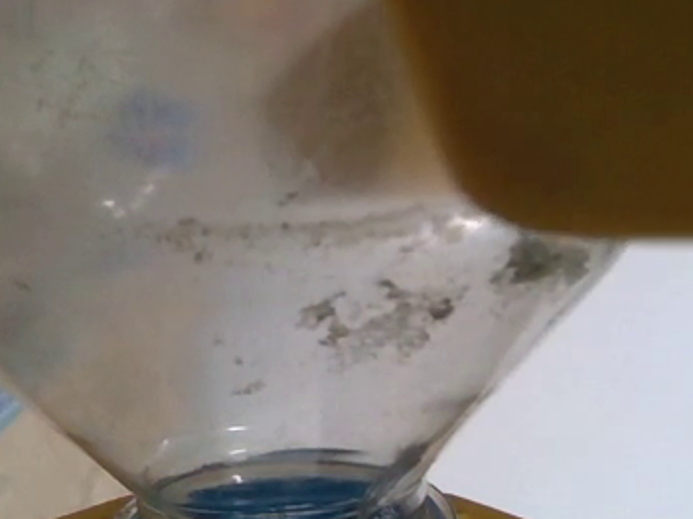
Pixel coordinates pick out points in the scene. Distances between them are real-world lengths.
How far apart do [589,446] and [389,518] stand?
681 millimetres

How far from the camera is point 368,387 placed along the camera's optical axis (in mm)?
69

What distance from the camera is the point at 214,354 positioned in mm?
67

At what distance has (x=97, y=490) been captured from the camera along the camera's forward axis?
612 mm

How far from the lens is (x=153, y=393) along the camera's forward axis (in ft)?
0.224

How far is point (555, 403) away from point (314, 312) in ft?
2.275

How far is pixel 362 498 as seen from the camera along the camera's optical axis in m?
0.070

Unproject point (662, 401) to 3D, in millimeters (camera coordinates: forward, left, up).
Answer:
(707, -276, -125)

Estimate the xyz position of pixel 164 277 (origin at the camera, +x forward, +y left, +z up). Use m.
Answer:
(0.067, 0.016, -0.002)

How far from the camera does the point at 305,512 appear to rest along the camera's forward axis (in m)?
0.068

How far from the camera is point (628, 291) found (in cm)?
74.2

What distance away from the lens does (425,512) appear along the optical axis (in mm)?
77

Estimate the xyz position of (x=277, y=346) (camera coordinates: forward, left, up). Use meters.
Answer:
(0.067, 0.006, -0.007)

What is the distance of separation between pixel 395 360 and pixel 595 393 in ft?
2.280

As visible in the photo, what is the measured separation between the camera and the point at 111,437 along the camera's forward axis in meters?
0.070

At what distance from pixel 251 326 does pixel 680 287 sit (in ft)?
2.417
